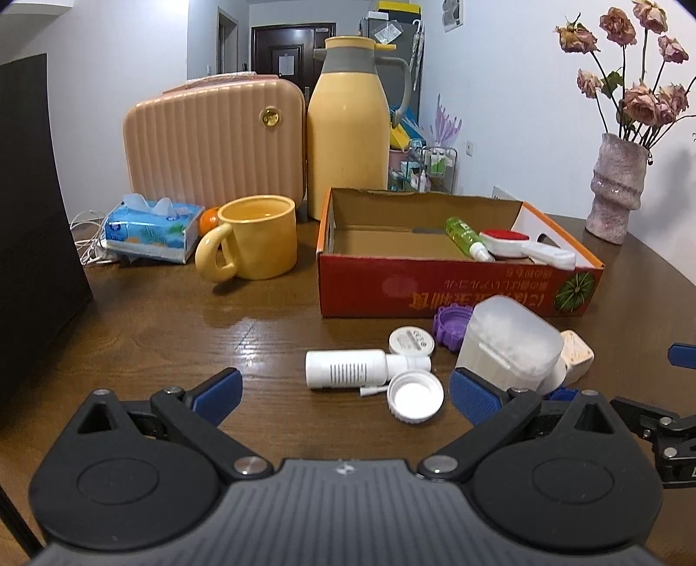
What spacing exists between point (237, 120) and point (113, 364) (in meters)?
0.366

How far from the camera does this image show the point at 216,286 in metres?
0.364

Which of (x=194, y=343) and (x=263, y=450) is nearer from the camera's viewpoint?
(x=263, y=450)

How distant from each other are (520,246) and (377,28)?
291.6cm

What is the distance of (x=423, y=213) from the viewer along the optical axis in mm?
485

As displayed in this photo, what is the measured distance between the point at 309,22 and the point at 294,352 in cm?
477.1

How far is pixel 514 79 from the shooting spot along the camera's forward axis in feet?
3.678

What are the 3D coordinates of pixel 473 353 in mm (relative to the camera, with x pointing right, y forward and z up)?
(83, 201, -41)

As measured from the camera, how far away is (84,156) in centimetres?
208.8

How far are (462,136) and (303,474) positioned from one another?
7.089ft

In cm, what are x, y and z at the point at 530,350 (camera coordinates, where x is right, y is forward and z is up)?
(10.9, 16.9, -3.5)

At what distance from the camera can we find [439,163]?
1830 millimetres

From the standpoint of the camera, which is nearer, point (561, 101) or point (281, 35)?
point (561, 101)

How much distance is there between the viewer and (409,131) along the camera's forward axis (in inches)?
90.95

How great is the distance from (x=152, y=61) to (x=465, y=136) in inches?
97.20

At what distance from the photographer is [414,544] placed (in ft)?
0.126

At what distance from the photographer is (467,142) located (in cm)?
173.8

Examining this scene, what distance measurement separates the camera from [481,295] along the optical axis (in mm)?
302

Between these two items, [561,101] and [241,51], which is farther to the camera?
[241,51]

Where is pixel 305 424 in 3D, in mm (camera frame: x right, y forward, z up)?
(-30, 217, -95)

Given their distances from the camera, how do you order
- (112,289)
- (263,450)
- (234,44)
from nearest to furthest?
1. (263,450)
2. (112,289)
3. (234,44)

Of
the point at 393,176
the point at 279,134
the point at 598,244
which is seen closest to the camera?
the point at 279,134

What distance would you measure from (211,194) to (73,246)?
23.7 centimetres
